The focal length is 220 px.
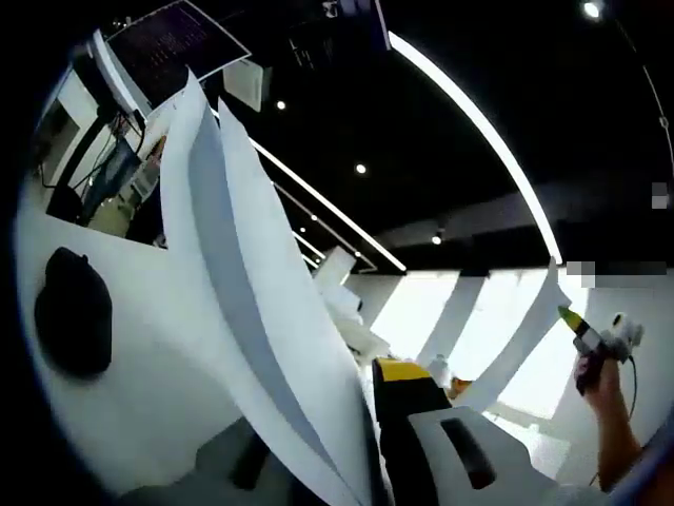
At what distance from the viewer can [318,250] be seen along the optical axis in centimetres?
634.4

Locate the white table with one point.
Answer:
(159, 390)
